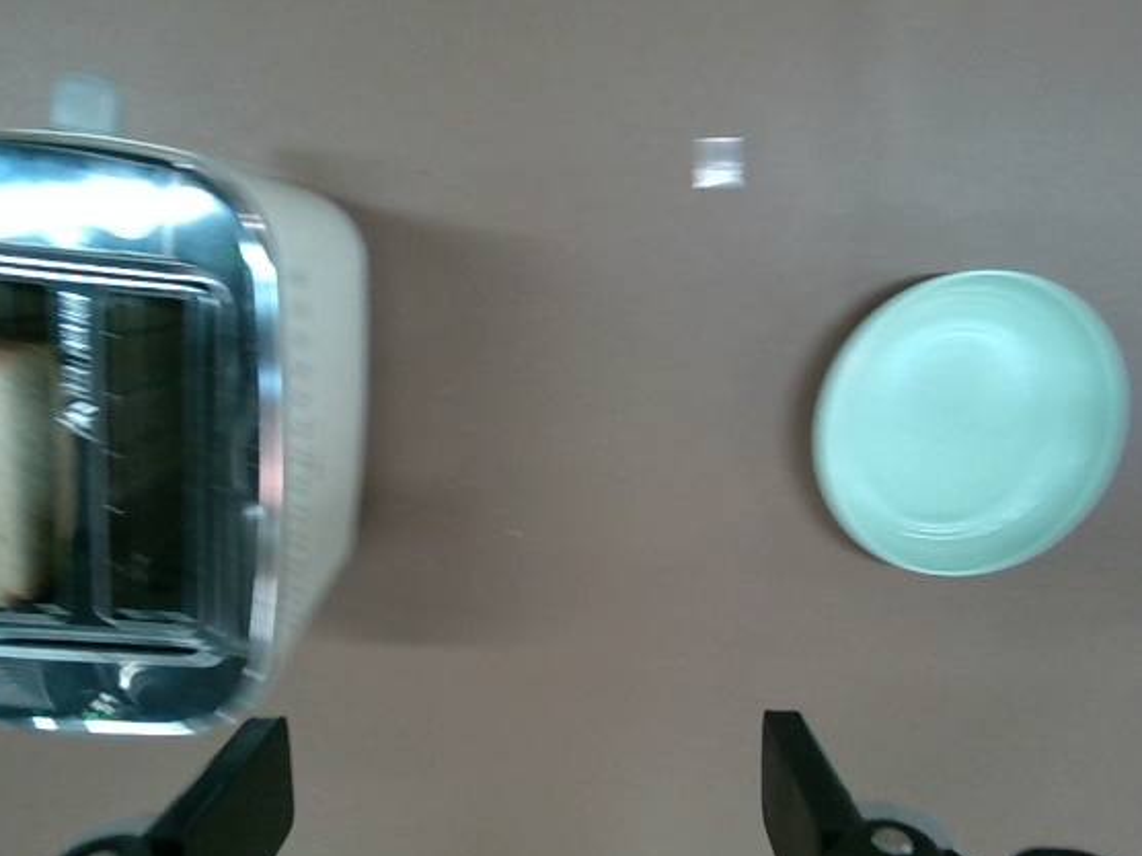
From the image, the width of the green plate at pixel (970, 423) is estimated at 206mm.
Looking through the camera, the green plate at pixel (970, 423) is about 520mm away.
